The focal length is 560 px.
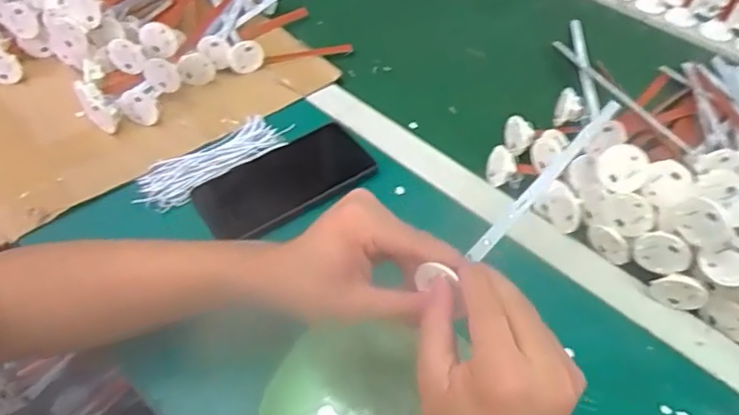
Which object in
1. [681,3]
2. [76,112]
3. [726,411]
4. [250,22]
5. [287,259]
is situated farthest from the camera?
[681,3]

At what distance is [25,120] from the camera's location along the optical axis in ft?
1.840

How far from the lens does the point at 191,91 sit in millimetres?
593

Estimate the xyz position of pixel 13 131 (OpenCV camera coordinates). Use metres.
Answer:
(-0.352, -0.075, 0.549)

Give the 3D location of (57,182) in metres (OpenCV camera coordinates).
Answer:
(-0.285, -0.023, 0.508)

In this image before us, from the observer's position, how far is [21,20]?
570 millimetres

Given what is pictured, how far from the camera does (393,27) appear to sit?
750 millimetres

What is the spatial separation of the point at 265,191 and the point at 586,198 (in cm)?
28.5

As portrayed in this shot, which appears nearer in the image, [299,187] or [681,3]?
[299,187]

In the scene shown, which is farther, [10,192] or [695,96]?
[695,96]

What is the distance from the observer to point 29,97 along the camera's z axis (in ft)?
1.913

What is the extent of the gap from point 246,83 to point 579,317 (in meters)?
0.405

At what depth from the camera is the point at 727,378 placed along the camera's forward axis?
1.387 ft

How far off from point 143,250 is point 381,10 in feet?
1.702

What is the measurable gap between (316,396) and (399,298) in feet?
0.341

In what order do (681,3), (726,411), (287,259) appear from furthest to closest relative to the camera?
(681,3) → (726,411) → (287,259)

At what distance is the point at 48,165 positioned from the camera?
20.47 inches

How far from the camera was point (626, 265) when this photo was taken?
475 mm

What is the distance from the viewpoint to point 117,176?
517 mm

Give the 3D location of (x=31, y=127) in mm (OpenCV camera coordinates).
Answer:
(-336, -80, 553)

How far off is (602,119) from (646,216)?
10.0cm

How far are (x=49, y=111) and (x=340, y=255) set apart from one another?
0.408 m

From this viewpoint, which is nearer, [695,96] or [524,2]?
[695,96]
